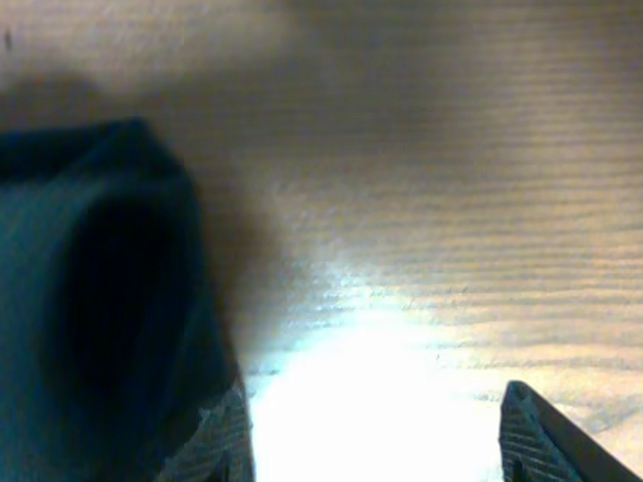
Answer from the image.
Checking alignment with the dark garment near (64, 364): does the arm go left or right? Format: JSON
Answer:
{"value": "left"}
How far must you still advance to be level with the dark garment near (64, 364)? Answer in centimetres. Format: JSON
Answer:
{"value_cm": 6.5}
